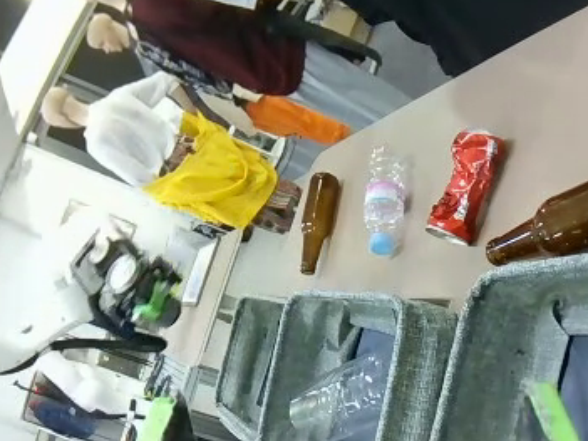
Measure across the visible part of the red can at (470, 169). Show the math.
True span ≈ 12.5 cm
Opposite edges: (447, 239), (484, 131)
Span in the image = √((484 - 447)² + (239 - 131)²) = 114 px
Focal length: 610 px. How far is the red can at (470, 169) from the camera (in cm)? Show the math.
Depth = focal length × true span / span in the image = 610 × 12.5 / 114 = 66.9 cm
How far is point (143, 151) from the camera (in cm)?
248.1
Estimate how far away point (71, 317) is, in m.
0.954
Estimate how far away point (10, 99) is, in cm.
499.3
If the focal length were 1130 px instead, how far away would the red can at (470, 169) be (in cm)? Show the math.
Depth = focal length × true span / span in the image = 1130 × 12.5 / 114 = 123.9 cm
